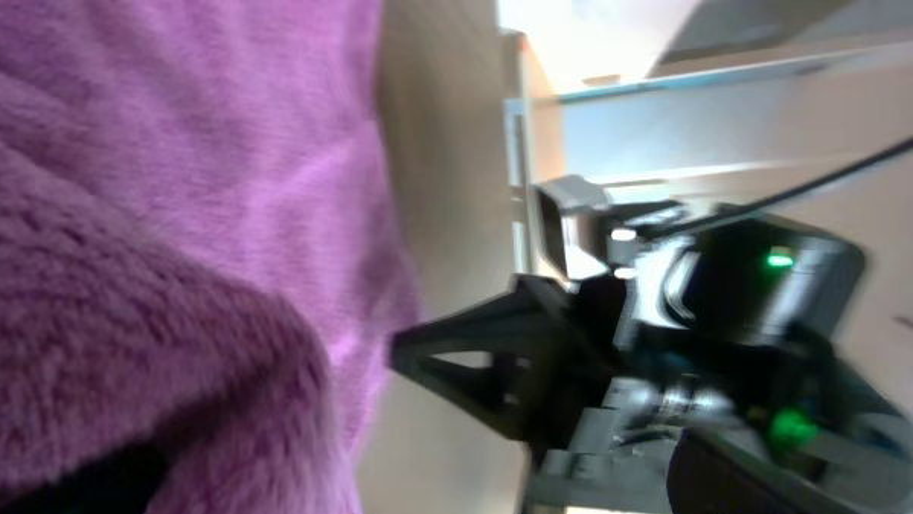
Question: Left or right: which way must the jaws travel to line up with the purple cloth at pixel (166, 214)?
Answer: left

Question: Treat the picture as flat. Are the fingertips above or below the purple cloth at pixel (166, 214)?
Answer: below

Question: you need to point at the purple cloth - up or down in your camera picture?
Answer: up

